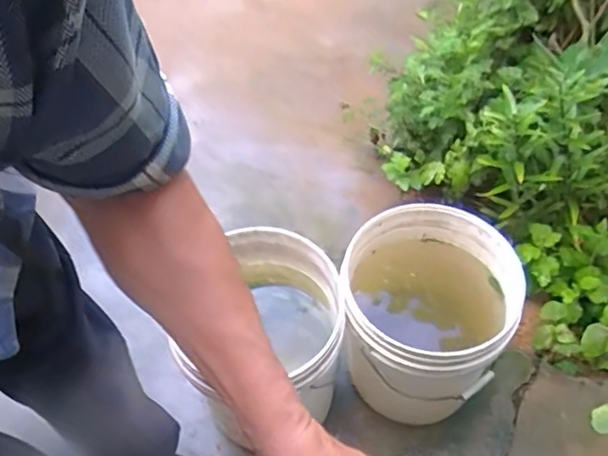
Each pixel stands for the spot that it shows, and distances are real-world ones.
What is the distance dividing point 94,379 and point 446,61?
932 millimetres

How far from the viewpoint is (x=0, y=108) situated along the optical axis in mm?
240

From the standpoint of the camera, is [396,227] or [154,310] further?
[396,227]

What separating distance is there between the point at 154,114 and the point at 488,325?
87.6cm

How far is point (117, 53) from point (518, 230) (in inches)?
44.04

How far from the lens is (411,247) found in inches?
43.33

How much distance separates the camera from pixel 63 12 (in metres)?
0.226

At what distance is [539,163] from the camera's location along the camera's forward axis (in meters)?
1.192

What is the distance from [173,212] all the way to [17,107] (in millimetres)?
149

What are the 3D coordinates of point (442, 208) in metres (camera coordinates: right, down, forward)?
(0.252, -0.035, 1.018)

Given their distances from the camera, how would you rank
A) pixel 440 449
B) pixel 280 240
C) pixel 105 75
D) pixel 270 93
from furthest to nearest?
pixel 270 93 → pixel 440 449 → pixel 280 240 → pixel 105 75

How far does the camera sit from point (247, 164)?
1.644m

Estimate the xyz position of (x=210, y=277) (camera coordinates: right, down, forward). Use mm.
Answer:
(-66, 35, 392)

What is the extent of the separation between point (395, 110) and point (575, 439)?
0.817m

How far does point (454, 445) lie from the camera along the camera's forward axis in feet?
3.719

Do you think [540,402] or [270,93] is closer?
[540,402]

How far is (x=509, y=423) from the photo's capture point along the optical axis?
3.790ft

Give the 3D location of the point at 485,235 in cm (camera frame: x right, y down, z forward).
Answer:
(32.5, 1.3, 100.0)

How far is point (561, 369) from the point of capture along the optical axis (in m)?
1.228

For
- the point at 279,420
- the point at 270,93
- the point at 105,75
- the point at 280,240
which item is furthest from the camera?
the point at 270,93

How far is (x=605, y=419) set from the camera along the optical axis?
1135 mm

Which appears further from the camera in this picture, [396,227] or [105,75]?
[396,227]

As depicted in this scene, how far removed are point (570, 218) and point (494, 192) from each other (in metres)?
0.171
